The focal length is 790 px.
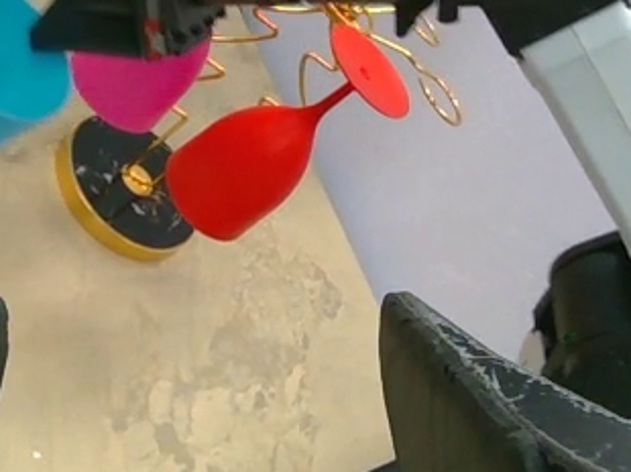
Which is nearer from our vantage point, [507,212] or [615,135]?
[615,135]

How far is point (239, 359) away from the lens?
76.8 centimetres

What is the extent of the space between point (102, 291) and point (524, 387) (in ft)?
2.009

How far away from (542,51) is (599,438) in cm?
30.1

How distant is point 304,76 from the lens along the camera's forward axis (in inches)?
43.63

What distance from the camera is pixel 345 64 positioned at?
50.1cm

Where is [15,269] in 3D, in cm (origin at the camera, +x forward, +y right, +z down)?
(61.7, -24.0, 2.7)

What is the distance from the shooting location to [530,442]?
8.5 centimetres

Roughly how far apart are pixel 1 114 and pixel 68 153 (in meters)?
0.341

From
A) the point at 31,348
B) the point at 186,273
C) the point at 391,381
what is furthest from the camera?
the point at 186,273

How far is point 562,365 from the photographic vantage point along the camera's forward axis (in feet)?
1.545

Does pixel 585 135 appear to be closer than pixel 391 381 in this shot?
No

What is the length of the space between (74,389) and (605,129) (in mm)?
428

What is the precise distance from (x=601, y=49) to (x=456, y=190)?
63.0cm

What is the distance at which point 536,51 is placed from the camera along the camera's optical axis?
1.183 feet

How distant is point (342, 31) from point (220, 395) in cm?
36.0

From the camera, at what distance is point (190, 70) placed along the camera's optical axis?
0.555 meters

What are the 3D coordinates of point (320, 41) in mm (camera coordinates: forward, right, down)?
(1102, 6, -273)

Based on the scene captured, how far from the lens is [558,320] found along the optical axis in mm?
496

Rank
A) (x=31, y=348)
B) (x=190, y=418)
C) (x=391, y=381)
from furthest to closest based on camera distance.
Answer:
(x=190, y=418) → (x=31, y=348) → (x=391, y=381)

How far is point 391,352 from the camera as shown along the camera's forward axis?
0.141 meters

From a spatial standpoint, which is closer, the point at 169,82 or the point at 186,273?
the point at 169,82

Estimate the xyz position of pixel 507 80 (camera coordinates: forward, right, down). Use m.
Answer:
(0.944, 0.224, -0.184)
